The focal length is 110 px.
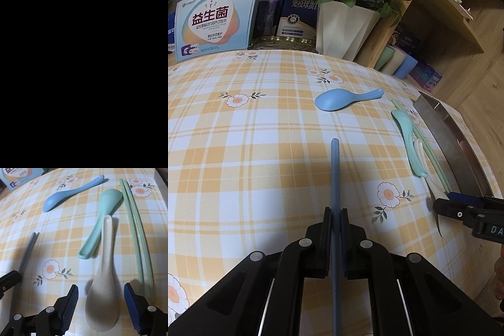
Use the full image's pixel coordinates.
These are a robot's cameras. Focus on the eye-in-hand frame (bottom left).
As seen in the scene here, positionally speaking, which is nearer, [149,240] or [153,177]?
[149,240]

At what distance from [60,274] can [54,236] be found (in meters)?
0.068

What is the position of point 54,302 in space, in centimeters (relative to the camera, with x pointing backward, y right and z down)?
(-14.3, -4.3, 6.8)

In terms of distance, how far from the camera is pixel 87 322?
0.118m

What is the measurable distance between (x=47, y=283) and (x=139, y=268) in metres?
0.127

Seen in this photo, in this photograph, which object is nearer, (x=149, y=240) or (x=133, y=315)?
(x=133, y=315)

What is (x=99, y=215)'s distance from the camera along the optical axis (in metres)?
0.166

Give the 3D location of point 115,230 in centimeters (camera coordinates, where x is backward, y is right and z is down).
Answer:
(-15.7, 4.4, -3.1)

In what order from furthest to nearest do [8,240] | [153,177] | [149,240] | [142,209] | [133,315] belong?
[8,240], [153,177], [142,209], [149,240], [133,315]

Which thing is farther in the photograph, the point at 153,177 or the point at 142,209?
the point at 153,177

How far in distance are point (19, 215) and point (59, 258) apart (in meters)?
0.210

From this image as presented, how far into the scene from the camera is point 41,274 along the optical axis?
6.60 inches

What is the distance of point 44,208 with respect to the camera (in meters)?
0.225

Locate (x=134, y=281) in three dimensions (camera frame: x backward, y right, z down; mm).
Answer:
(-122, 58, 34)

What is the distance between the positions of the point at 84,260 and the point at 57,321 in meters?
0.095

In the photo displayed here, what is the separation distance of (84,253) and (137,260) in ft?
0.214

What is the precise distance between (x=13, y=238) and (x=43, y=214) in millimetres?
95

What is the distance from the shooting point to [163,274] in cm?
11.3

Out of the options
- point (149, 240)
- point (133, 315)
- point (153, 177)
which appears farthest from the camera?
point (153, 177)

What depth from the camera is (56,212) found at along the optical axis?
0.707 ft

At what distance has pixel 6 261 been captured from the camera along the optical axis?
8.43 inches

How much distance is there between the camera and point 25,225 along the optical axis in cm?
23.8

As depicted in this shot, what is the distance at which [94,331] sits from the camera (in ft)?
0.370
